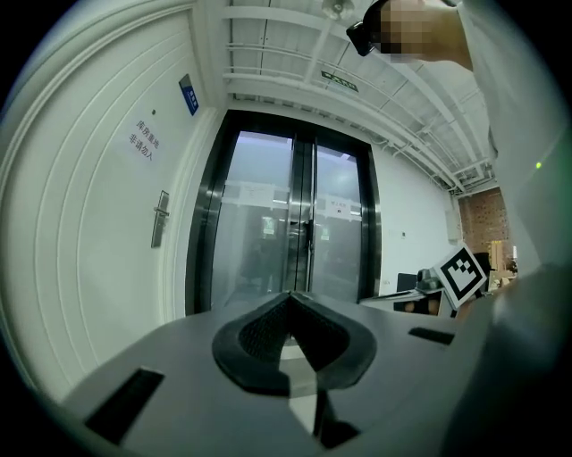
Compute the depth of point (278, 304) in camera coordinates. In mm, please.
Approximately 89 mm.
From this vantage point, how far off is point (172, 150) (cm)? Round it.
Approximately 61 cm.
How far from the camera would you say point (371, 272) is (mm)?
Approximately 1325 mm.
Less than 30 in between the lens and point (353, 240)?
No.
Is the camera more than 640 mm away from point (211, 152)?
Yes.
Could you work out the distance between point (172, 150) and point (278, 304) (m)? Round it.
Approximately 1.01 m.
